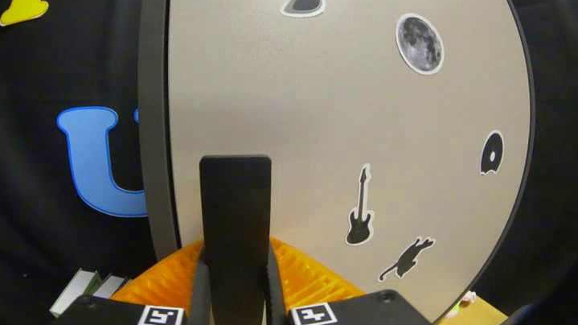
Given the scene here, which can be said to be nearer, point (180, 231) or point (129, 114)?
point (180, 231)

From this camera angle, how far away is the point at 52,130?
42.9cm

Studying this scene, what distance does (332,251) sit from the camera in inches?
6.86

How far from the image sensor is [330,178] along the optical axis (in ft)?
0.509

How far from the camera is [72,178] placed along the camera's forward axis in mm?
462

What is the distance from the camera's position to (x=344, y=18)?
0.132 meters

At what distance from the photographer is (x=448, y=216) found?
0.658 ft

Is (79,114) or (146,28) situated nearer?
(146,28)

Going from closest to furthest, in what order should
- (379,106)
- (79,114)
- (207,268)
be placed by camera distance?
(207,268)
(379,106)
(79,114)

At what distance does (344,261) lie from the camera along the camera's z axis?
18.1 cm

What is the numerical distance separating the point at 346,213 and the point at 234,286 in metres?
0.085

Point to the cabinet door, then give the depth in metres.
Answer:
(328, 109), 0.146 metres

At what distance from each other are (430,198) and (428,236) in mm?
44

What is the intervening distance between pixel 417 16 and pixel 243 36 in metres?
0.131

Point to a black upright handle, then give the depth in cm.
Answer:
(235, 199), 10.8 cm

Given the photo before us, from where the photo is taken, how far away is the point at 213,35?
12.1cm

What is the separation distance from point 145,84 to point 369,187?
15.1cm

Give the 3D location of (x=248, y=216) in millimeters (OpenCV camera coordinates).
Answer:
(-17, 27, 111)

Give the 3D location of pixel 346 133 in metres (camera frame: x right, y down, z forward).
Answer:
(0.034, -0.019, 0.152)
